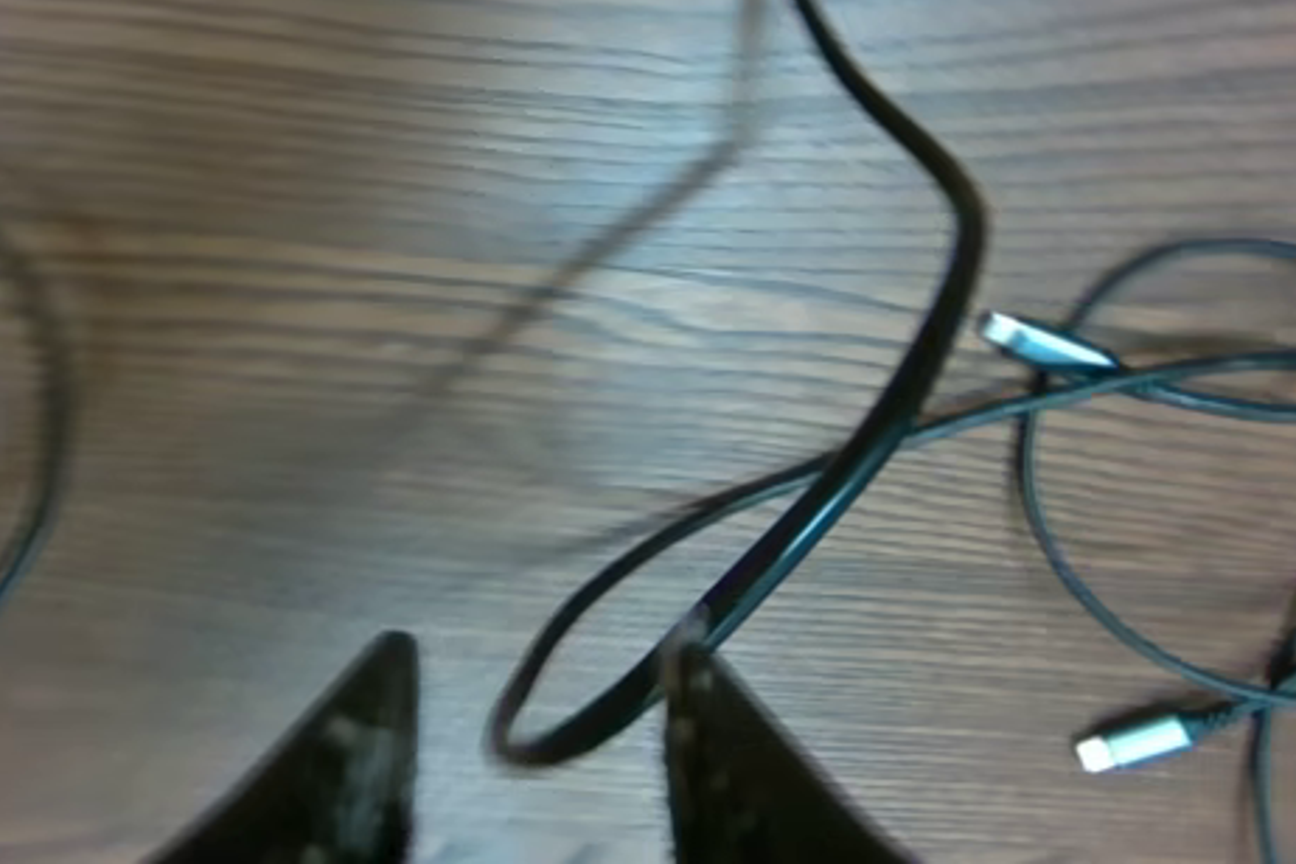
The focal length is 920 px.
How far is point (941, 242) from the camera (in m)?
0.23
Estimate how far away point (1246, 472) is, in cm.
24.6
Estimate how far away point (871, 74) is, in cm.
21.5
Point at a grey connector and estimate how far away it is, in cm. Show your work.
Pixel: (1148, 739)
Endpoints: (1077, 759), (1191, 728)
Apparent size = sqrt((1191 - 1077)**2 + (759 - 728)**2) = 118 px
Real size ~ 3.3 cm
Depth = focal length * real size / apparent size = 920 * 3.3 / 118 = 25.7 cm
